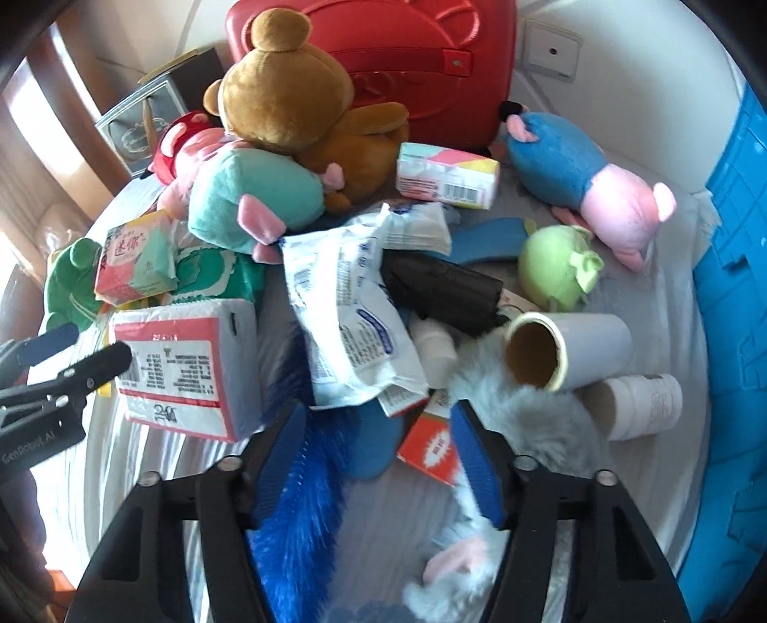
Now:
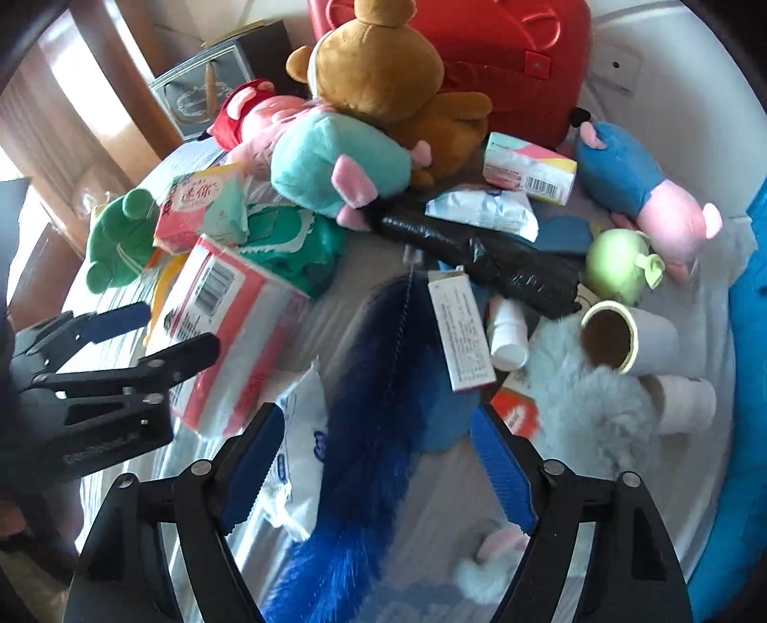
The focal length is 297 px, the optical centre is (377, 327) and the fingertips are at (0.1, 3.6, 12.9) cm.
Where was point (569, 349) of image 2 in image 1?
[487, 370]
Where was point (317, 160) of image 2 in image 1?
[222, 203]
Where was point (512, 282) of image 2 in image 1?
[426, 301]
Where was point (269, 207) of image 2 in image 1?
[195, 251]
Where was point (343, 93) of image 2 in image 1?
[249, 126]
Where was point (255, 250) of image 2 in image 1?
[185, 296]
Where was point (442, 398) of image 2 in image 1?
[364, 427]
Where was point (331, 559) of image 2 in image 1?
[275, 583]
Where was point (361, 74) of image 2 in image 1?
[260, 105]
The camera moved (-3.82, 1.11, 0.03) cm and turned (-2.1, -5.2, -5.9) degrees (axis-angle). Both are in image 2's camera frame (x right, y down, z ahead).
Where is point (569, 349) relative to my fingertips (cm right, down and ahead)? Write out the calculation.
In image 1: (487, 370)
Lens distortion: too large to triangulate
Estimated depth ≈ 13.8 cm
Right of the camera ≈ 10.5 cm
Down from the camera ≈ 1.2 cm
From the fingertips = (right, down, depth) − fingertips = (10.5, 1.2, 13.8) − (0.1, 3.6, 12.9) = (10.4, -2.4, 0.9) cm
Between the fingers? no
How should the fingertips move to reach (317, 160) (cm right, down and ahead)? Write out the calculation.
In image 1: (222, 203)
Lens distortion: too large to triangulate
Estimated depth ≈ 17.0 cm
Right of the camera ≈ -4.0 cm
Down from the camera ≈ -11.0 cm
From the fingertips = (right, down, depth) − fingertips = (-4.0, -11.0, 17.0) − (0.1, 3.6, 12.9) = (-4.1, -14.6, 4.1) cm
Between the fingers? no
